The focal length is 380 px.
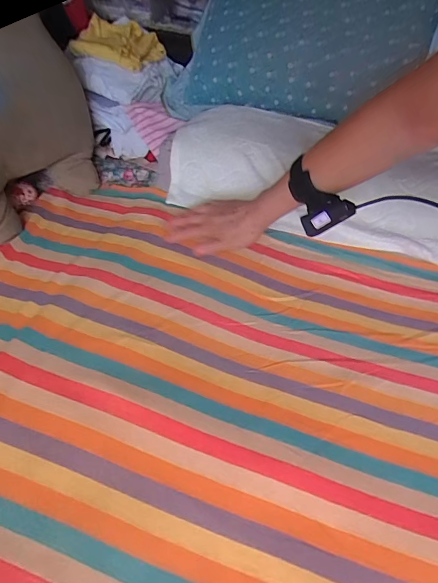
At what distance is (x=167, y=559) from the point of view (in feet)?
1.250

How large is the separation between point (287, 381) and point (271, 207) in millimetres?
249

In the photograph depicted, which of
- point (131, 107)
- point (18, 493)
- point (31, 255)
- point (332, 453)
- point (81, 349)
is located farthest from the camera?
point (131, 107)

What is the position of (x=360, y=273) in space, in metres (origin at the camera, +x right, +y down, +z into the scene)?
(0.245, -0.031, 0.663)

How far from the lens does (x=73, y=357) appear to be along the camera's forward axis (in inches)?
19.68

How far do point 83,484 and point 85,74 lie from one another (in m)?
0.751

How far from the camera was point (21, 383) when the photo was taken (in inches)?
18.46

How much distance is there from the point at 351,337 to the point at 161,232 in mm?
357

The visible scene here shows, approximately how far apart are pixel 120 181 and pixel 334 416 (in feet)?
2.025

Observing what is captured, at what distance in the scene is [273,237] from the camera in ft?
2.282

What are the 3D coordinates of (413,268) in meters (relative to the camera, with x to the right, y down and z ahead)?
(0.334, -0.040, 0.657)

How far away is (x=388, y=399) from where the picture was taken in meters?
0.501

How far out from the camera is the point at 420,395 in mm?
508

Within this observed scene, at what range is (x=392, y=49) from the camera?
722 mm

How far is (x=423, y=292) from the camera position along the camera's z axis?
2.095 feet

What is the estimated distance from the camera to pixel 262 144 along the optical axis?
708mm

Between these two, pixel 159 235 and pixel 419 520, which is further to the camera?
pixel 159 235

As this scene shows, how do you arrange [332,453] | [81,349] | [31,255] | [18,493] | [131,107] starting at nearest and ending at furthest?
[18,493] → [332,453] → [81,349] → [31,255] → [131,107]

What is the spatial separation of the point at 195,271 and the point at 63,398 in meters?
0.272

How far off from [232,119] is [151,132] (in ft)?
0.603

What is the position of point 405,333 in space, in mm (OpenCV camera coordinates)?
(283, 63, 581)

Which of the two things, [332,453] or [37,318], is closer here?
[332,453]

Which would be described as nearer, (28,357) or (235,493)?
(235,493)
